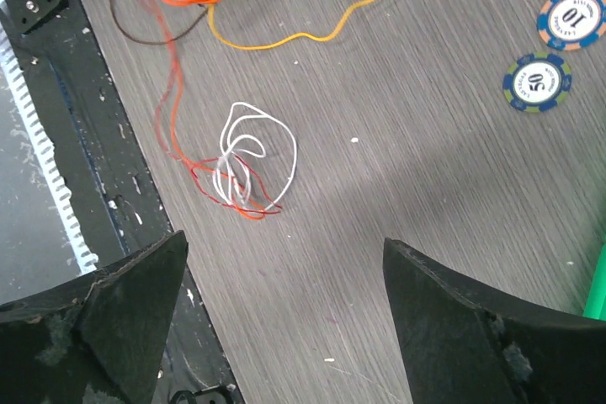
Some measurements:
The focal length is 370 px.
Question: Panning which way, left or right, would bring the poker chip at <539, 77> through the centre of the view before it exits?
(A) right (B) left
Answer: A

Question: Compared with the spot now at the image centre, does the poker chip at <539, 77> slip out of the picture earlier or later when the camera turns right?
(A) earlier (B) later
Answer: B

